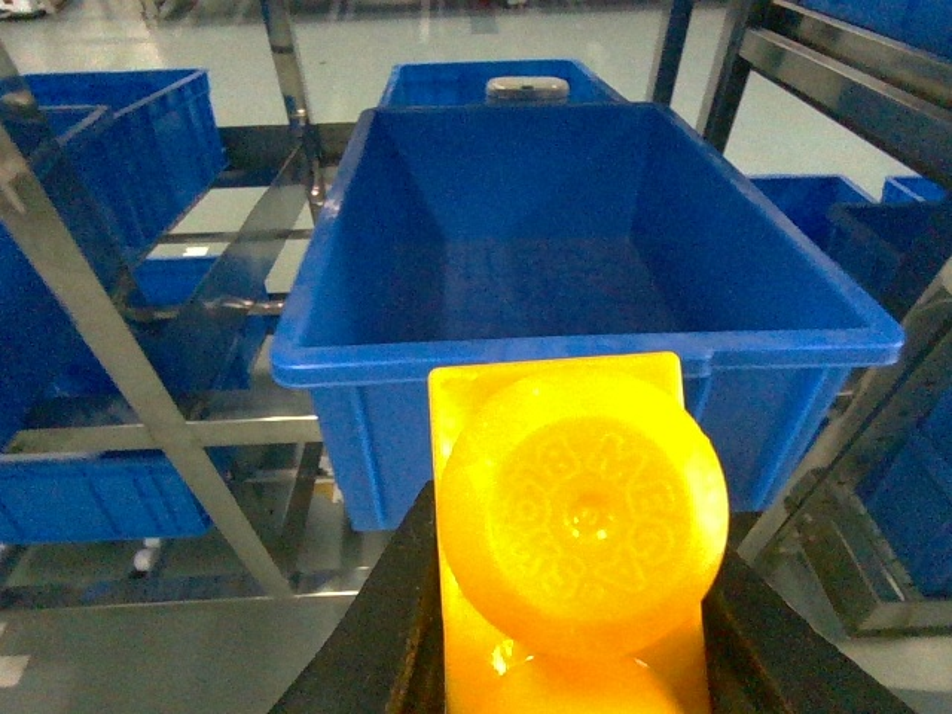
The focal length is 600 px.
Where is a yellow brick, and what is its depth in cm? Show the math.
Location: (574, 521)
Edges: (438, 546), (727, 531)
Size in the image = √((727 − 438)² + (546 − 531)²) = 289 px
True size ≈ 3.2 cm
Depth = focal length × true size ÷ size in the image = 600 × 3.2 ÷ 289 = 6.6 cm
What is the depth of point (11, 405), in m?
0.515
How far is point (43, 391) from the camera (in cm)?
56.2
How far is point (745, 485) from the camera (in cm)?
42.3
